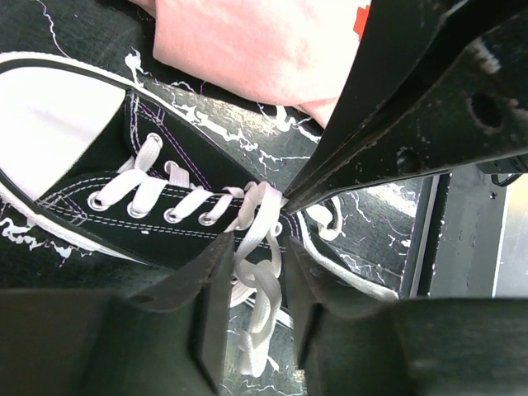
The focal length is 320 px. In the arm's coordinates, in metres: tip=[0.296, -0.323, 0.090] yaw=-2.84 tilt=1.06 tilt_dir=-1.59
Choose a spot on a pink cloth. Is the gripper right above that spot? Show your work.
Pink cloth: pixel (285, 53)
Where the gripper would land: (259, 242)
Error right in the image ≈ 0.043 m
Error up in the image ≈ 0.130 m
Image right, in the arm's axes = (cos(yaw), sin(yaw)) = (cos(-2.84), sin(-2.84)) = (-0.955, -0.297)
Image up, in the arm's axes = (-sin(yaw), cos(yaw)) = (0.297, -0.955)
Move = error right * image right + error up * image up = 0.043 * (-0.955, -0.297) + 0.130 * (0.297, -0.955) = (-0.002, -0.137) m
Goal = tip + move = (0.296, -0.323) + (-0.002, -0.137) = (0.294, -0.460) m
Length of the move = sqrt((-0.002)^2 + (-0.137)^2) = 0.137 m
Lined up (within 0.02 m)? 0.137 >= 0.02, so no
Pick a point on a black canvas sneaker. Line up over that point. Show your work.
Black canvas sneaker: pixel (103, 165)
Where the gripper would land: (259, 242)
Error right in the image ≈ -0.066 m
Error up in the image ≈ 0.034 m
Image right, in the arm's axes = (cos(yaw), sin(yaw)) = (cos(-2.84), sin(-2.84)) = (-0.955, -0.297)
Image up, in the arm's axes = (-sin(yaw), cos(yaw)) = (0.297, -0.955)
Move = error right * image right + error up * image up = -0.066 * (-0.955, -0.297) + 0.034 * (0.297, -0.955) = (0.073, -0.013) m
Goal = tip + move = (0.296, -0.323) + (0.073, -0.013) = (0.369, -0.336) m
Length of the move = sqrt(0.073^2 + (-0.013)^2) = 0.074 m
Already lined up (within 0.02 m)? 0.074 >= 0.02, so no
